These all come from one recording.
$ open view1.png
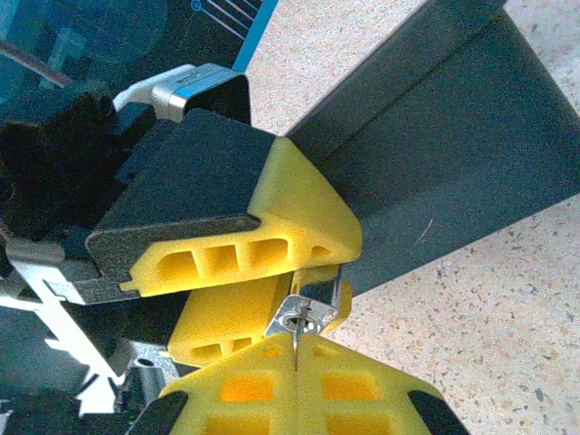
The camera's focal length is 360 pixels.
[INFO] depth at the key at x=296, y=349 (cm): 8.1
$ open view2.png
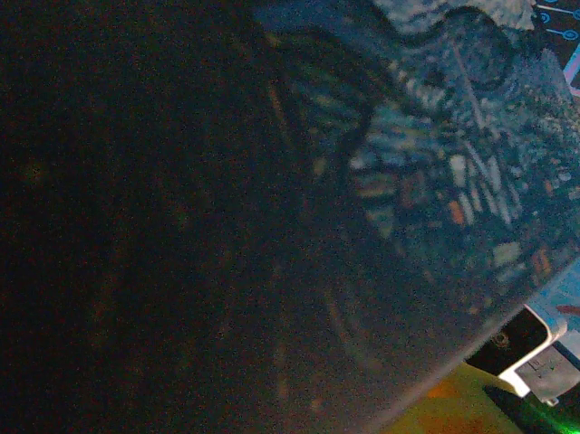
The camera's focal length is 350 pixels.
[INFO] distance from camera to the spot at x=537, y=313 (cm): 14.5
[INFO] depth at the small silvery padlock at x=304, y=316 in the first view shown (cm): 10.1
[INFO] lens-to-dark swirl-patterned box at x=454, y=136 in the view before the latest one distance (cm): 10.7
